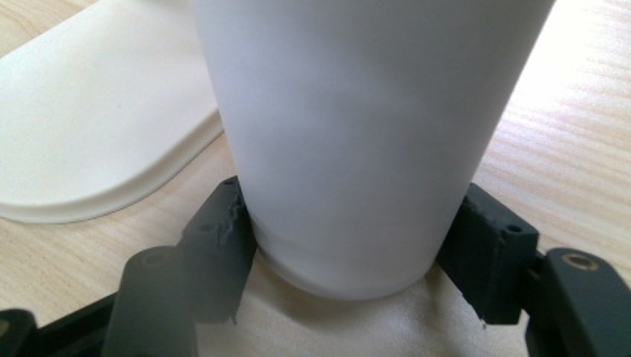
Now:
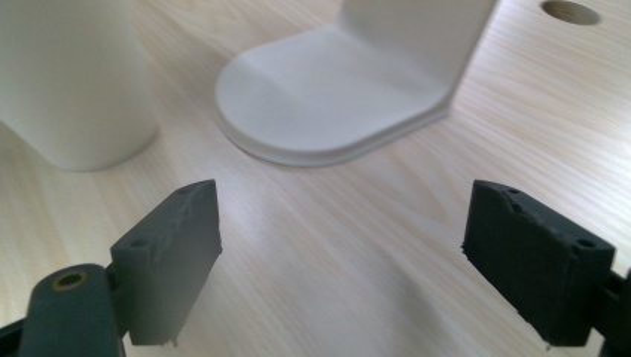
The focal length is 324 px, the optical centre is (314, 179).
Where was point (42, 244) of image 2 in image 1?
out of view
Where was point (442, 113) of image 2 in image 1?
hidden
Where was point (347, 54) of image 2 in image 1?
[140, 29]
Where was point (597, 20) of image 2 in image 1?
out of view
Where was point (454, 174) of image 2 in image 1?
hidden
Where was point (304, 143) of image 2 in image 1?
[89, 184]
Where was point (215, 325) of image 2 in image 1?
out of view
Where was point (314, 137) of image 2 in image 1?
[103, 169]
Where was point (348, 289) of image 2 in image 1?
out of view
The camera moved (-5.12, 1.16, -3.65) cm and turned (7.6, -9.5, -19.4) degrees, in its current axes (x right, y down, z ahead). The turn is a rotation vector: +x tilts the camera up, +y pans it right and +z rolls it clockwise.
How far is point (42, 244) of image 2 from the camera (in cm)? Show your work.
Same point in image 1: out of view, so can't triangulate
Estimated depth ≈ 12.6 cm
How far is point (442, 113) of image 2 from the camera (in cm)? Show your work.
Same point in image 1: hidden, so can't triangulate
Estimated depth ≈ 18.6 cm
